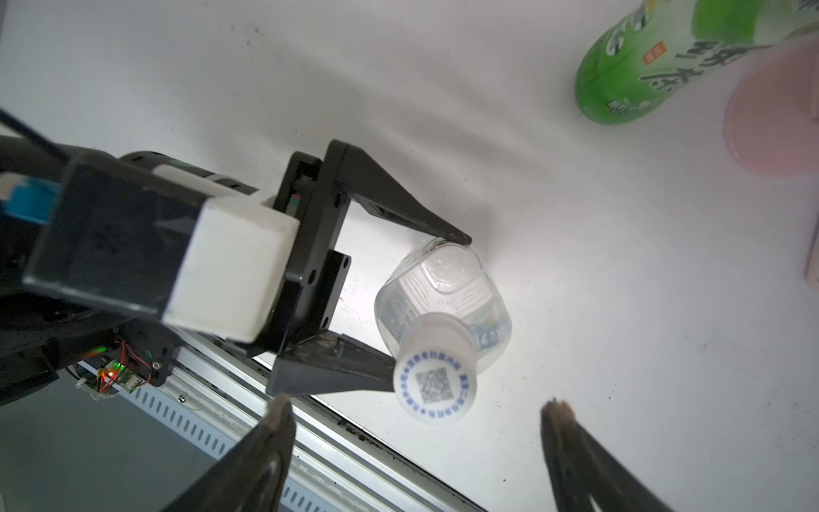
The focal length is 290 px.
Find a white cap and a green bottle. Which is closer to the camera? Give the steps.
White cap: at (436, 365), depth ≈ 9.8 cm
Green bottle: at (675, 39), depth ≈ 15.0 cm
Comparison: 9.8 < 15.0
Closer to the camera: white cap
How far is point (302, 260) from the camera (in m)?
0.143
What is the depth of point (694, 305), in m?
0.273
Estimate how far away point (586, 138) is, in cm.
26.5
